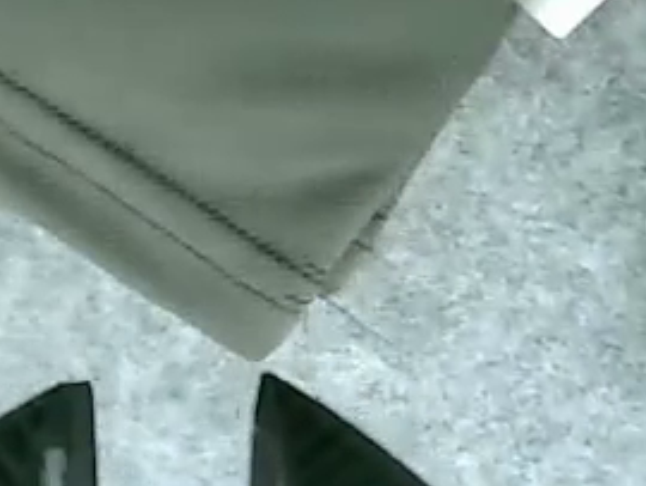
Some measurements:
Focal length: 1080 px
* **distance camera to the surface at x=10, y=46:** 7.4 inches
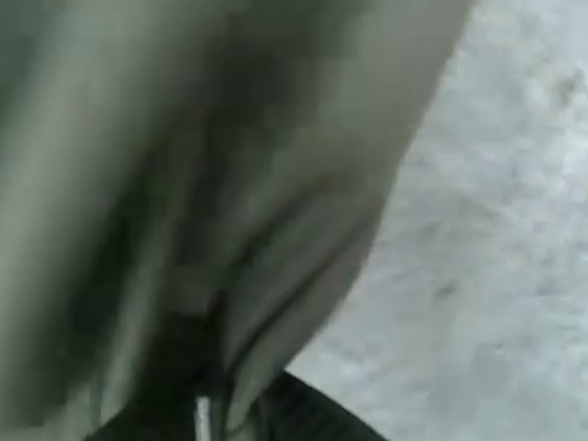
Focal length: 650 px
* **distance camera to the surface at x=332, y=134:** 4.9 inches
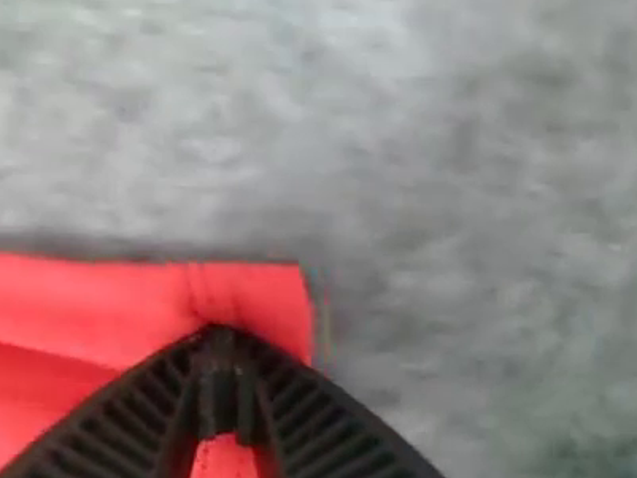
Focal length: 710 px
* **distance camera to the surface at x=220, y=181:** 4.2 inches
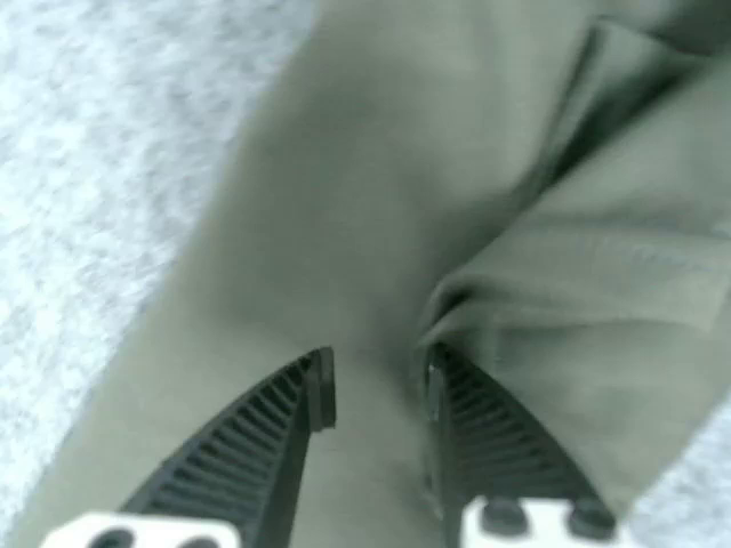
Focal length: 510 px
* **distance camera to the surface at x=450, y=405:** 4.1 inches
